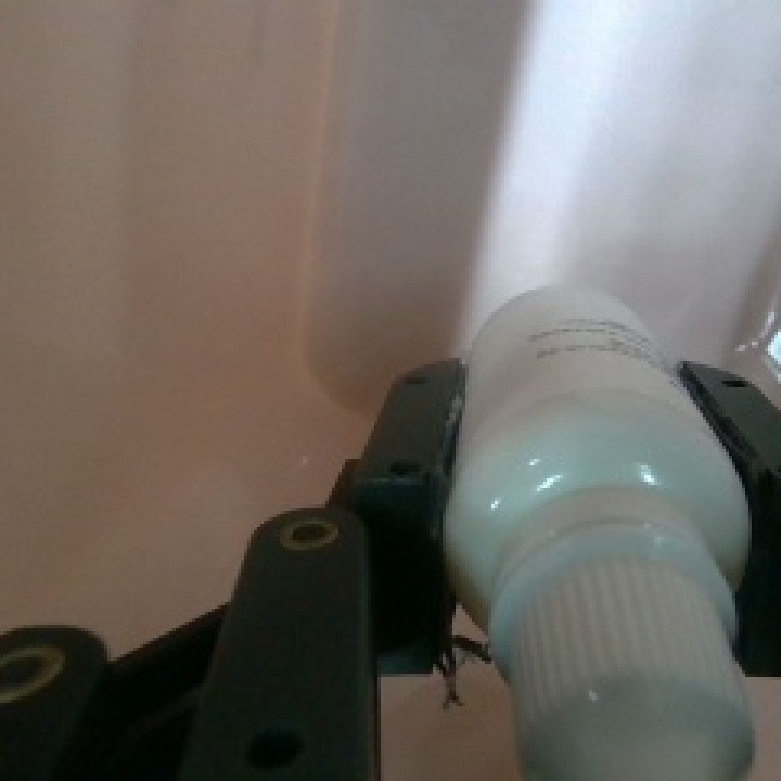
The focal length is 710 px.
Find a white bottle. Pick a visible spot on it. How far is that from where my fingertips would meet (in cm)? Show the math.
Where the fingertips would meet: pixel (552, 431), depth ≈ 11.2 cm
White bottle: pixel (597, 512), depth ≈ 6.8 cm
Forward = object depth − fingertip depth = 6.8 − 11.2 = -4.4 cm
Right of the fingertips ≈ 0.1 cm
Down from the fingertips ≈ 0.5 cm
Distance = √(forward² + right² + down²) = √((-4.4)² + 0.1² + 0.5²) = 4.4 cm
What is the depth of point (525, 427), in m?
0.07
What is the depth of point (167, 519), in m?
0.19
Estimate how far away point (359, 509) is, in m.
0.08
